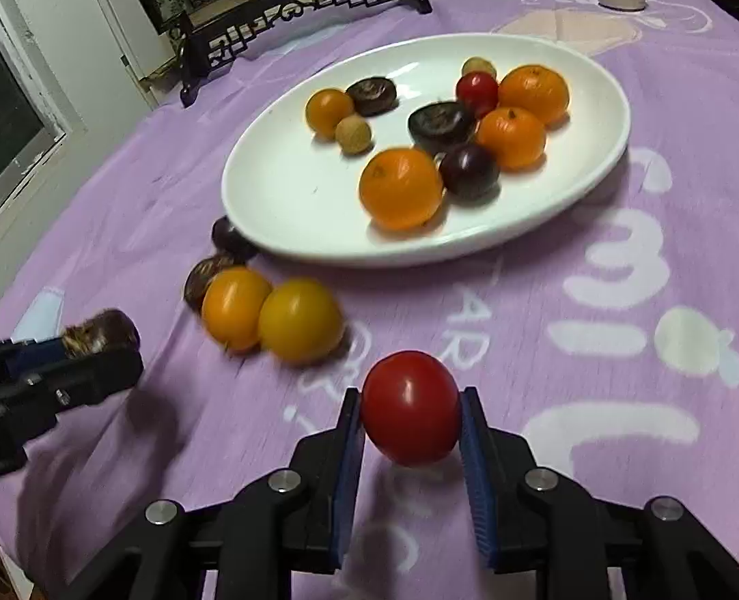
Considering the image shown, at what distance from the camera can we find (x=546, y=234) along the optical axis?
19.1cm

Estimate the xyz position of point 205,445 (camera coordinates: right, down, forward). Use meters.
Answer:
(-0.079, 0.068, 0.181)

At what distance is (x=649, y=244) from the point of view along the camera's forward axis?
16.4 centimetres

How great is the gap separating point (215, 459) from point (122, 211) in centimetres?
31.4

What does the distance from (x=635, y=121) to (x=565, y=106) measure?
0.055m

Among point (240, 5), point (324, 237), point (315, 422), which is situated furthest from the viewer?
point (240, 5)

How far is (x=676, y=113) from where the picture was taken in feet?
0.689

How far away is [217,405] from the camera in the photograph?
7.59 inches

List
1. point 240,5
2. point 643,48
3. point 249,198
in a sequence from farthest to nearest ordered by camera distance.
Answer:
1. point 240,5
2. point 643,48
3. point 249,198

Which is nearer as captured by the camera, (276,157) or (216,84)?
(276,157)

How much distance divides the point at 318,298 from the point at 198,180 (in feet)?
0.770

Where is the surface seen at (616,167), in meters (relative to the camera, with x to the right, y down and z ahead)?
(0.137, -0.075, 0.199)

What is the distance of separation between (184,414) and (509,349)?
0.160m

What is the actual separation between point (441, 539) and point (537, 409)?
5.9cm

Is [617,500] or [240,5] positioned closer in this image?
[617,500]

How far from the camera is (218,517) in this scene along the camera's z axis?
0.074m

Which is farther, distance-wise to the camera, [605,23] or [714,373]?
[605,23]

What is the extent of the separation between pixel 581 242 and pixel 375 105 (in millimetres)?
187

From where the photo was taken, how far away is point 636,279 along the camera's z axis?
15.7 cm

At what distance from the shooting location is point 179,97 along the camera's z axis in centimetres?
54.4

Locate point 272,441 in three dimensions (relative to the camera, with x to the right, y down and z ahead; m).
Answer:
(-0.043, 0.061, 0.173)

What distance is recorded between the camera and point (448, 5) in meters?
0.489

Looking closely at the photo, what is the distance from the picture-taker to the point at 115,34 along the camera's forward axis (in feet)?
3.568
